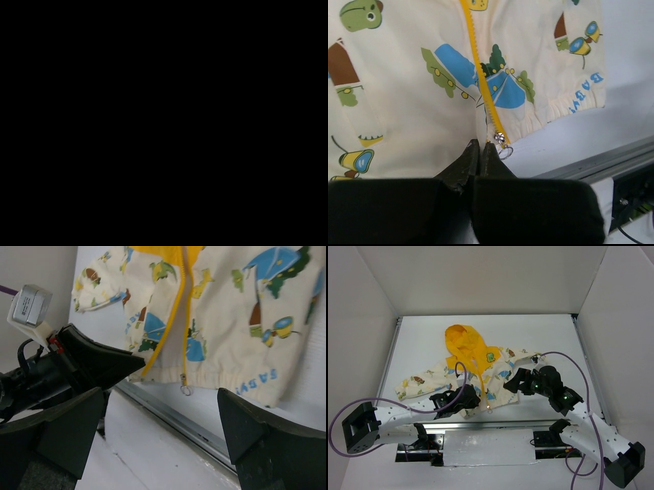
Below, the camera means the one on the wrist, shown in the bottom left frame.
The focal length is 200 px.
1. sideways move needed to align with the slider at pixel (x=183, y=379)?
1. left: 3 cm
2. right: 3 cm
2
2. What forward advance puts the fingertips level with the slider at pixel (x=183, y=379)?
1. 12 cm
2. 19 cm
1
